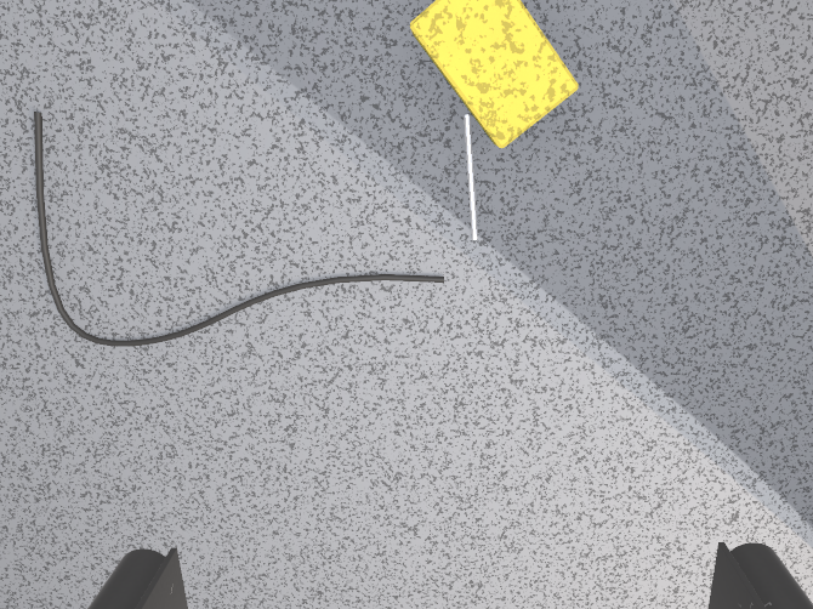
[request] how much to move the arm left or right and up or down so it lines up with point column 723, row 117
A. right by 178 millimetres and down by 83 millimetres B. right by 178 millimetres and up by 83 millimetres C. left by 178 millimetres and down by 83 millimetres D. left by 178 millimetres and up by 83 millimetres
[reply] B
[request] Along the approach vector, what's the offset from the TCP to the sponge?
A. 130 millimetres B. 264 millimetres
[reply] B
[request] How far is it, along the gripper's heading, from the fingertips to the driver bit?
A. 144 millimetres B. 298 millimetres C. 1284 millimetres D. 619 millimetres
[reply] B
